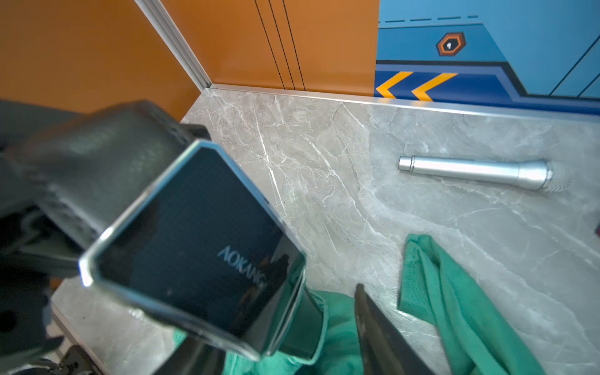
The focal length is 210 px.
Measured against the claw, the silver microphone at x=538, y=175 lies right.
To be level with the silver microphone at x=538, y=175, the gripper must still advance two hundred thirty-five millimetres.
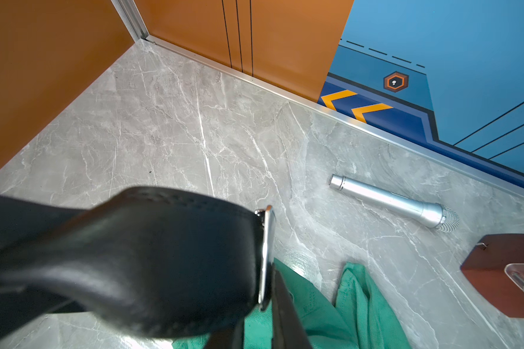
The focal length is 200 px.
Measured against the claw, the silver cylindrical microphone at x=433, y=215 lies right.
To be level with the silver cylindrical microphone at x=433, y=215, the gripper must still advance two hundred thirty-seven millimetres.
